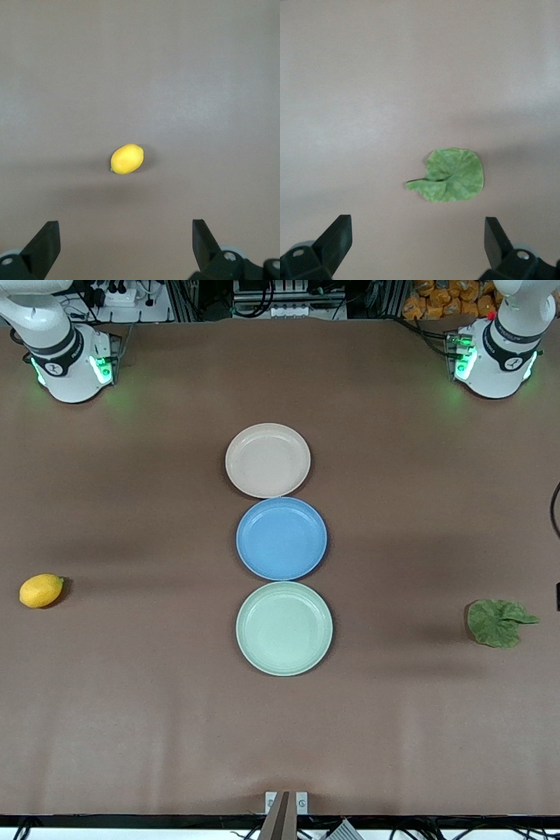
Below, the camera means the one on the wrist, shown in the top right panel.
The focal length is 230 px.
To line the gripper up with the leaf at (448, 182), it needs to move 39 millimetres to the right.
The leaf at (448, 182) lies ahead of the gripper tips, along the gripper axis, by 264 millimetres.
